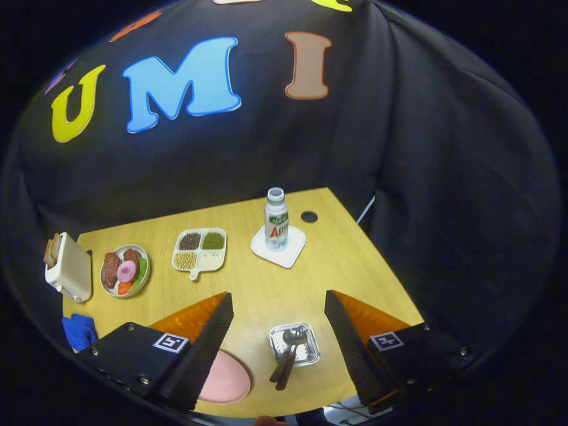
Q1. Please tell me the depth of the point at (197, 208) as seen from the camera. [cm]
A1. 62.8 centimetres

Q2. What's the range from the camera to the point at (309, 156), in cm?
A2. 62.9 centimetres

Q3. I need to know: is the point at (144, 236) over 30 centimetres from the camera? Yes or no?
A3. yes

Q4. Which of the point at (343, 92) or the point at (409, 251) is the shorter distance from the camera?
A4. the point at (343, 92)

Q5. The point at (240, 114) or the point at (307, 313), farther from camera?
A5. the point at (240, 114)

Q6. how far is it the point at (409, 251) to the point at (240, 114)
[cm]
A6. 81.1 centimetres

